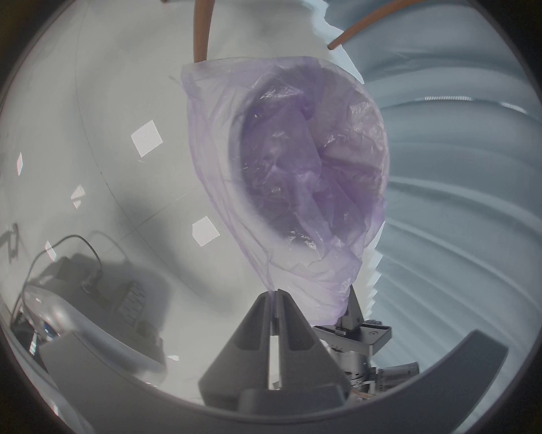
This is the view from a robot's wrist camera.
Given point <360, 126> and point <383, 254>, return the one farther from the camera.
Point <383, 254>.

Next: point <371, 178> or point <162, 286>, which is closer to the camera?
Point <371, 178>.

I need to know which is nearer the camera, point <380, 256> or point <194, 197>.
Point <194, 197>.

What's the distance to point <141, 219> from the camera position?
About 11.4 in.

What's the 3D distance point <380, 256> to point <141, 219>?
About 38.7 in.

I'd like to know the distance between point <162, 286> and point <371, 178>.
About 22.5 in.

